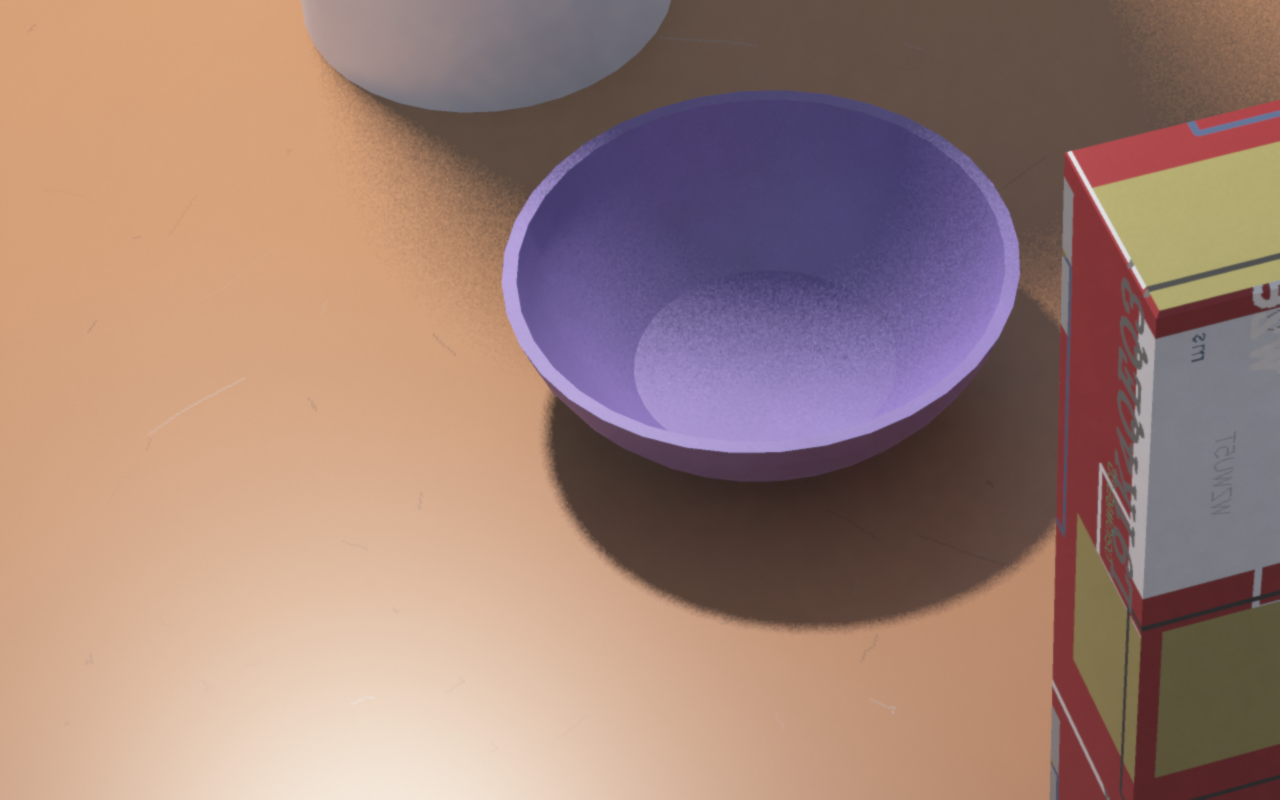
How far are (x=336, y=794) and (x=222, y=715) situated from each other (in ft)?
0.104

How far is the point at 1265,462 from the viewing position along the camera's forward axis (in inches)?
23.88

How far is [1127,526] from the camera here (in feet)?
2.033

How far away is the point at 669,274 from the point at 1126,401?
0.833ft

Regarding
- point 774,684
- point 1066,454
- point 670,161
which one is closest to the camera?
point 1066,454

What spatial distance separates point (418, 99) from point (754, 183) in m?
0.091

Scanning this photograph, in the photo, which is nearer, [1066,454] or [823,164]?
[1066,454]

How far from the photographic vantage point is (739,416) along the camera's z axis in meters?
0.819

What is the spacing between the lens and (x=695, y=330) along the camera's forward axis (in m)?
0.837

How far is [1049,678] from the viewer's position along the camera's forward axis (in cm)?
77.1

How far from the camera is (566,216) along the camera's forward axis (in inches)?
32.77

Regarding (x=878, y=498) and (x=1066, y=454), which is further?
(x=878, y=498)

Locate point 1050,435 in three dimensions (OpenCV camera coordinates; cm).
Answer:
(8.5, 0.7, 81.5)

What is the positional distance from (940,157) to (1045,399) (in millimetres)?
56

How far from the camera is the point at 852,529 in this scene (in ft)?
2.627

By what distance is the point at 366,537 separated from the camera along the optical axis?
807 millimetres

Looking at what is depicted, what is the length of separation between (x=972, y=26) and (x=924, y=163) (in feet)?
0.270

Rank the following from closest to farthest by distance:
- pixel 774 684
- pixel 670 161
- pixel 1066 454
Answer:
pixel 1066 454 → pixel 774 684 → pixel 670 161

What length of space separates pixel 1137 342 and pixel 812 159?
264 mm

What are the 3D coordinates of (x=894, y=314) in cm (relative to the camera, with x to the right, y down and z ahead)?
(5.4, -1.8, 83.5)

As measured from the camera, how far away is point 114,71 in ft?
2.995

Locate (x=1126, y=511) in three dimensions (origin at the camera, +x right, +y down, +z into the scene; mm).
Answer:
(76, 18, 618)

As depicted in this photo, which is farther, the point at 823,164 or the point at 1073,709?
the point at 823,164
